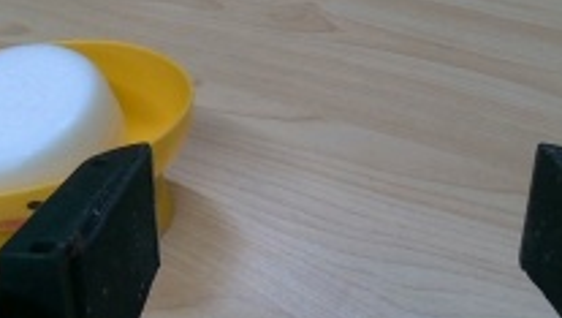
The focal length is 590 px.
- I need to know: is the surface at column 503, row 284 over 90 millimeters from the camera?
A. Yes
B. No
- A
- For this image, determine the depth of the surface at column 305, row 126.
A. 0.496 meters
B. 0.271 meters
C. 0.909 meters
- B
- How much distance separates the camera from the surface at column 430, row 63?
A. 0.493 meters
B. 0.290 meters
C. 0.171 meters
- B
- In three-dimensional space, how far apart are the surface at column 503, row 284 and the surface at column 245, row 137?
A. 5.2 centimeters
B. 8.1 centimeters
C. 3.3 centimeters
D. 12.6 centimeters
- D
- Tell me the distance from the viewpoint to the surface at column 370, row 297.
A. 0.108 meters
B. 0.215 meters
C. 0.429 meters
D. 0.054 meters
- B
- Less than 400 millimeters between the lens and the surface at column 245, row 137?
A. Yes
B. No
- A
